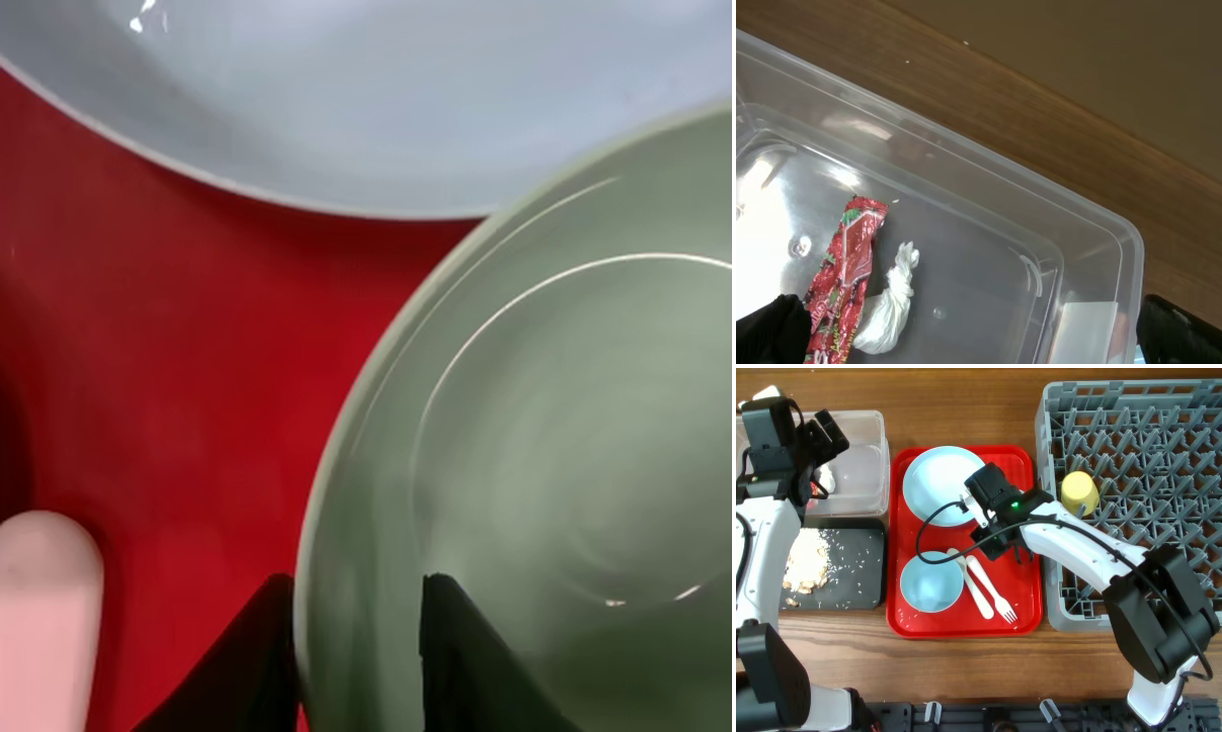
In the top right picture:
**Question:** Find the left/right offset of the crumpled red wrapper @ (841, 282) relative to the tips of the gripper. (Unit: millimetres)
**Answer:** left: 94 mm

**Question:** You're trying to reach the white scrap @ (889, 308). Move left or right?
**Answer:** left

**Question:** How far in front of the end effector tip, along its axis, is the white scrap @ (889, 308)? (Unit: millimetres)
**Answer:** 111 mm

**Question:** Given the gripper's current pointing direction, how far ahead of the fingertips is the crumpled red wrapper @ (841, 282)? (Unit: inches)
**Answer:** 4.7 in

